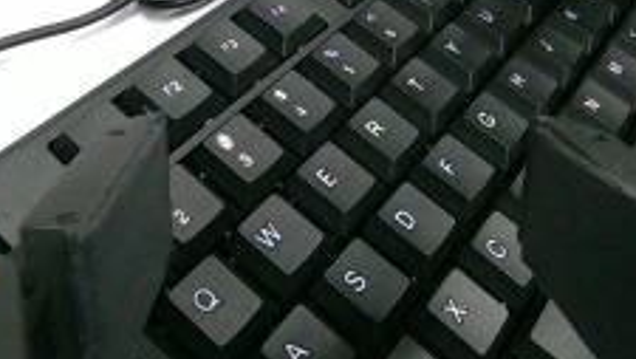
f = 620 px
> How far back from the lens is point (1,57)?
15.8 cm.
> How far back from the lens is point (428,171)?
14.4 cm.
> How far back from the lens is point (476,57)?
16.5 cm.
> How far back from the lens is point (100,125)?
12.8 cm.
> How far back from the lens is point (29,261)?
6.5 cm.
